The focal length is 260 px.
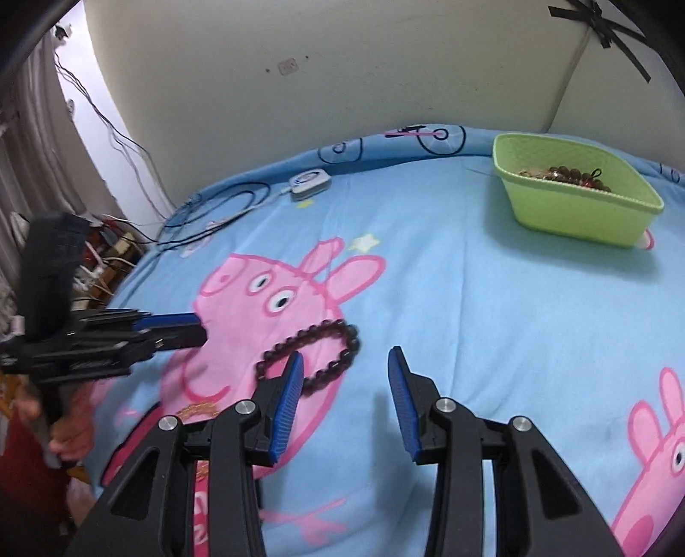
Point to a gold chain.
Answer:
(196, 409)

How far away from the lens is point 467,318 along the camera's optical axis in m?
0.15

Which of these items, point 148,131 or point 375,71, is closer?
point 375,71

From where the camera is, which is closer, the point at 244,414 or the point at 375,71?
the point at 244,414

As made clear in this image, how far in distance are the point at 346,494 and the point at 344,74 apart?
465 mm

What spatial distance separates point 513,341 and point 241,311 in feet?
0.71

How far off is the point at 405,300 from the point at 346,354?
0.05m

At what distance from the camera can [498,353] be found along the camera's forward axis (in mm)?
126

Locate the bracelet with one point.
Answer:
(325, 331)

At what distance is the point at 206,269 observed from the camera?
1.027 feet

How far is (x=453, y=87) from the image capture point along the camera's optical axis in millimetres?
259

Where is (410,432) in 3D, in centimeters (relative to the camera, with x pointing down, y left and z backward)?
(4.4, -2.1, -7.3)

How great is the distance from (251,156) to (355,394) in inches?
19.60

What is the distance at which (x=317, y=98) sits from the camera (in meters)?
0.34

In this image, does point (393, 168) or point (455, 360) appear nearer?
point (455, 360)

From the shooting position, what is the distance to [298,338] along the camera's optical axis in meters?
0.18

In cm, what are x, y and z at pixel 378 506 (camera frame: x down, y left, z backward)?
(10.0, -1.6, -9.2)

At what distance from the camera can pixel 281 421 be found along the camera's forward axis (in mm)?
79

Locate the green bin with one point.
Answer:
[569,214]

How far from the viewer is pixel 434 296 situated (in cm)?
17.0
